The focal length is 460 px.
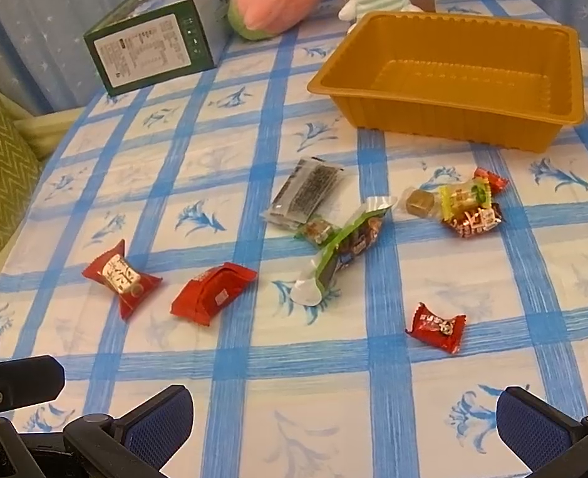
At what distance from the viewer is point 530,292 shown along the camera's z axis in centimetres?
31.9

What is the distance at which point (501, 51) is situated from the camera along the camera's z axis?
51.1 cm

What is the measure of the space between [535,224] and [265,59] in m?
0.494

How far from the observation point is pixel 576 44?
1.406 feet

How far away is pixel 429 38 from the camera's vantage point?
54.8 centimetres

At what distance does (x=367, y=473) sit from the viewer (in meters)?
0.264

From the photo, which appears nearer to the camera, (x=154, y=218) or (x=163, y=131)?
(x=154, y=218)

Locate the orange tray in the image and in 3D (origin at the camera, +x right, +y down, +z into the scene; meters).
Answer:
[471,121], at (0.168, -0.116, 0.420)

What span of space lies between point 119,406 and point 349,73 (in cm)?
41.9

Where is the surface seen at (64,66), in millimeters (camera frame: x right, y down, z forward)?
(-732, -550, 1287)

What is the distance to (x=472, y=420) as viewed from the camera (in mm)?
267

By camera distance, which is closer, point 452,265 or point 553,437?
point 553,437

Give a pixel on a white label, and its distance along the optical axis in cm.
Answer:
(121, 277), 40.0 cm

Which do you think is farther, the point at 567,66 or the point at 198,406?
the point at 567,66

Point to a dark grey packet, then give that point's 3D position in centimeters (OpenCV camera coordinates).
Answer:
(307, 191), at (1.2, -4.3, 42.5)

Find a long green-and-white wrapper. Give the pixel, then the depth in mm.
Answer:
(340, 252), 357 mm

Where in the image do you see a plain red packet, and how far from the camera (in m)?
[213,293], 0.370 m

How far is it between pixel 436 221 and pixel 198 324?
0.218 metres

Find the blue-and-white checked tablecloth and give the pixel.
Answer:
(396, 396)

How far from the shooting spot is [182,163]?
549 millimetres

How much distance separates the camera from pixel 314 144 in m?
0.508

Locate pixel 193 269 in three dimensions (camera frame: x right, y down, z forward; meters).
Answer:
(-0.093, 0.027, 0.424)

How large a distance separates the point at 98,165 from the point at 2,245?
828 mm
